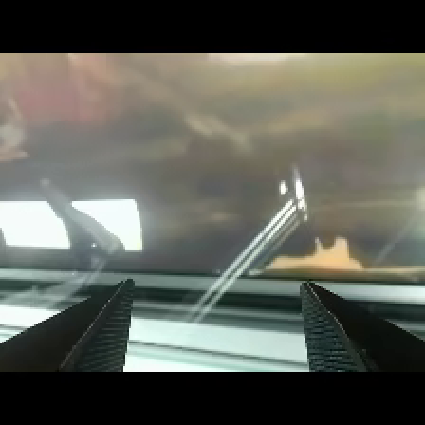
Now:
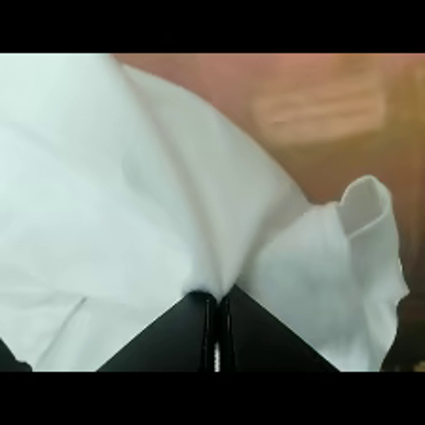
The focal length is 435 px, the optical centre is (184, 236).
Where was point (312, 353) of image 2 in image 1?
on the gripper
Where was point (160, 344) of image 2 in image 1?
on the gripper
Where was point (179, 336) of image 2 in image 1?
on the gripper
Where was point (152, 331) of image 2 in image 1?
on the gripper
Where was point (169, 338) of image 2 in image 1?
on the gripper
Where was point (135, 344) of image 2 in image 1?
on the gripper
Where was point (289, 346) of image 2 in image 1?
on the gripper
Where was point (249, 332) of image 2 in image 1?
on the gripper
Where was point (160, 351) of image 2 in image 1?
on the gripper
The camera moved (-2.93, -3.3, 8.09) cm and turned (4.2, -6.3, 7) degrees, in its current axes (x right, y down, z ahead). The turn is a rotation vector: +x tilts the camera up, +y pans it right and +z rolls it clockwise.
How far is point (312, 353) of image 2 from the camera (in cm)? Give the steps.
In image 1: it moves with the camera, so can't triangulate
Depth ≈ 11.1 cm
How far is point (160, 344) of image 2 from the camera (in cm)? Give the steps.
In image 1: it moves with the camera, so can't triangulate
Depth ≈ 11.6 cm
